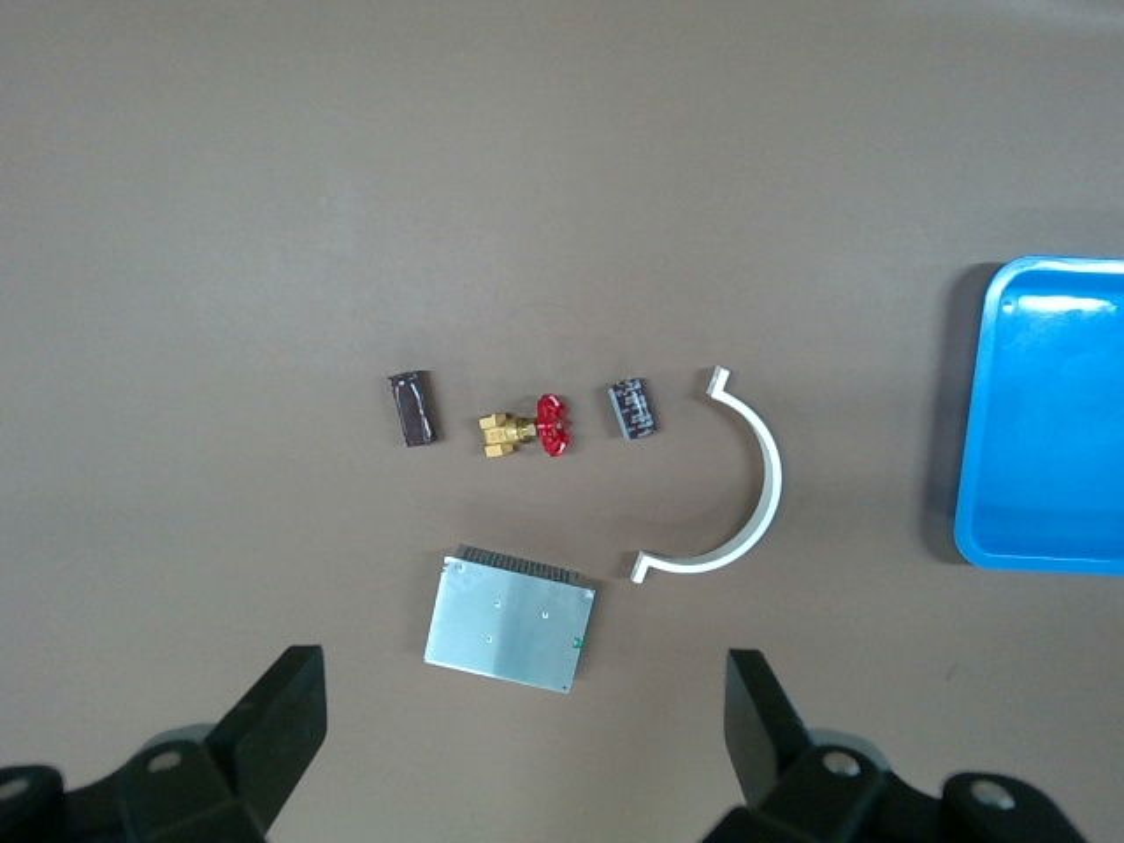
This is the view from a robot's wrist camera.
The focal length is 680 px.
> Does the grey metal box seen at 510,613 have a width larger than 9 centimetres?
yes
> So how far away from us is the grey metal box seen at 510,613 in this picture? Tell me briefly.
The range from the camera to the grey metal box seen at 510,613 is 57.8 centimetres.
